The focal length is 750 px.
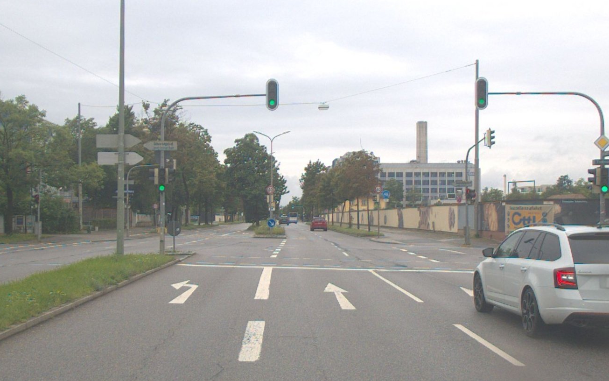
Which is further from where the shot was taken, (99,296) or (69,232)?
(69,232)

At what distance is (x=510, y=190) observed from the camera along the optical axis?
45.5m

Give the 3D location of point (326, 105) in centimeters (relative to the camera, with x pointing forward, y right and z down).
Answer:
(5094, 145, -541)

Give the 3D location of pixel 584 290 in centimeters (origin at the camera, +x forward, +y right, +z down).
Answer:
(862, 316, 108)

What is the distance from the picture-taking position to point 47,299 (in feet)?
37.2

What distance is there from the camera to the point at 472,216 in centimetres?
5328

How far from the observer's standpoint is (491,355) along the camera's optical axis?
345 inches

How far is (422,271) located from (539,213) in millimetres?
24392

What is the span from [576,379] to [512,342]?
2.17m

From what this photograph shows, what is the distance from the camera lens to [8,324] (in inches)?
365

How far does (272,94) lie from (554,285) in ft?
62.2

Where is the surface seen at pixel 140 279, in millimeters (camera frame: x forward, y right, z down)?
(17687, -3894, 2022)

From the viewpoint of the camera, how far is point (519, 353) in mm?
8825

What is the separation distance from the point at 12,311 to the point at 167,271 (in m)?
11.1

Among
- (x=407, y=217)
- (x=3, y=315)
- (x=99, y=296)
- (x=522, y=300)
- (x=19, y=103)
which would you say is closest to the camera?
(x=3, y=315)

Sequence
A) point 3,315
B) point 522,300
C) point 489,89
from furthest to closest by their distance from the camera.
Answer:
point 489,89 > point 522,300 > point 3,315

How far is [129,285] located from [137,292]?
1.46 meters

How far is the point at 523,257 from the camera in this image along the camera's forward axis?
1135 centimetres

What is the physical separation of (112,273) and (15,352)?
7605mm

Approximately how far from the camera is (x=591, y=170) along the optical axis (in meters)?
27.0

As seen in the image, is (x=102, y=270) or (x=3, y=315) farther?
(x=102, y=270)

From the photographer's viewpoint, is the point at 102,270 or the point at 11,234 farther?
the point at 11,234

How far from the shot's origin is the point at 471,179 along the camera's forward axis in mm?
45471
